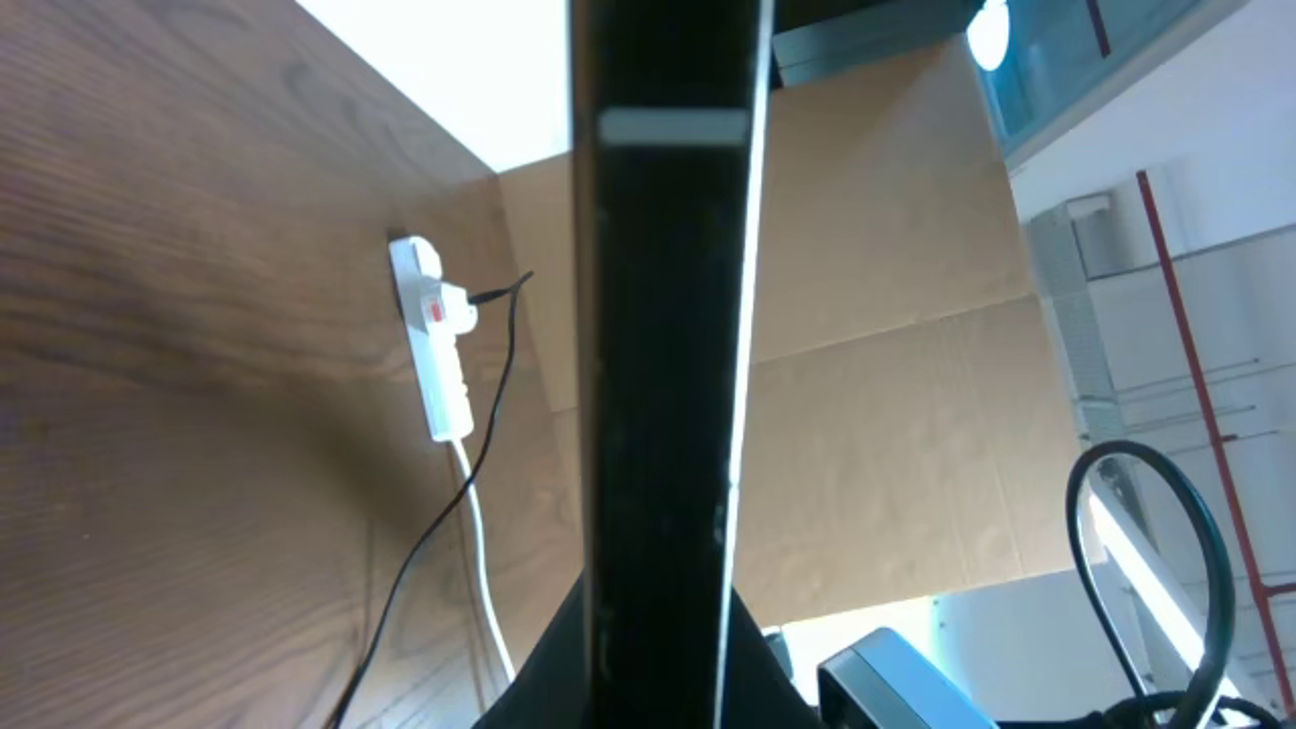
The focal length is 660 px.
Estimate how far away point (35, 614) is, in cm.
26.7
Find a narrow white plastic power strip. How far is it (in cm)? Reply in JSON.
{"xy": [456, 444], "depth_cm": 67.6}
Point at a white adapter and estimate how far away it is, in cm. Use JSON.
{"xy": [438, 312], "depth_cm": 63.0}
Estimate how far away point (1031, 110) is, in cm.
295.6
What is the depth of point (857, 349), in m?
0.97
